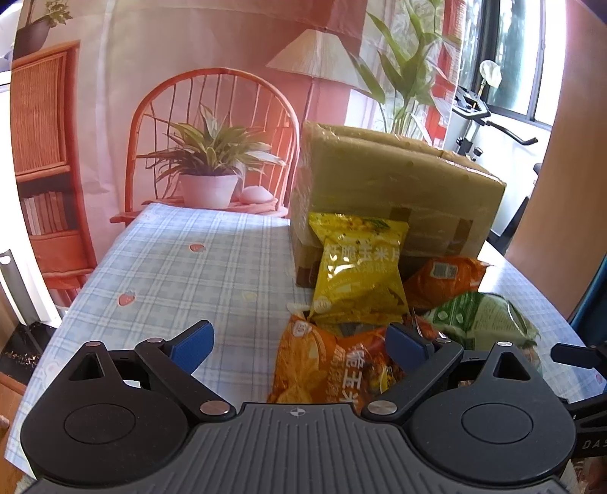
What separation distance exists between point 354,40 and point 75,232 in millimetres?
825

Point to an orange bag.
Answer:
[326,365]

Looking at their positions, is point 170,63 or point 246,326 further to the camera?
point 170,63

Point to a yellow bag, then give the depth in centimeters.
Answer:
(359,274), 30.4 centimeters

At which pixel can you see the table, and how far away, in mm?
[171,274], 391 mm

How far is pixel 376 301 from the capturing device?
30.7 centimetres

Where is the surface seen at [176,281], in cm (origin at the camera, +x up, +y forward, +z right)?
(-3.5, 38.0, -17.4)

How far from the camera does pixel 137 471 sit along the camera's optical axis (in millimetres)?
35

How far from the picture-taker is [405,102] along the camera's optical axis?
671 mm

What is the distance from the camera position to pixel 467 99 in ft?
3.934

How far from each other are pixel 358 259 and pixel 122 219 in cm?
57.0

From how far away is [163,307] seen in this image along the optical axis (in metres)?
0.332

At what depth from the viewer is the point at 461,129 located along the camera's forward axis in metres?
1.419

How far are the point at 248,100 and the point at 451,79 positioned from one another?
638 millimetres

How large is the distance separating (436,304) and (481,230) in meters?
0.150

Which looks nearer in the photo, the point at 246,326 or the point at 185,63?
the point at 246,326

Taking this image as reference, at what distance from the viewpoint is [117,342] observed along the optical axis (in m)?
0.269

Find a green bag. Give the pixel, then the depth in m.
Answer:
[489, 319], 0.232 m

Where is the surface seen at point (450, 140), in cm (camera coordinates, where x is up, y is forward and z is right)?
(74.0, 152.0, 97.9)

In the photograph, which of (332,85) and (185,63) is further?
(332,85)

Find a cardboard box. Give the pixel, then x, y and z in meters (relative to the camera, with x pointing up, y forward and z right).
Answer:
(391,190), at (0.080, 0.327, 0.114)

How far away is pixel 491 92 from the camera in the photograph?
140.2 centimetres
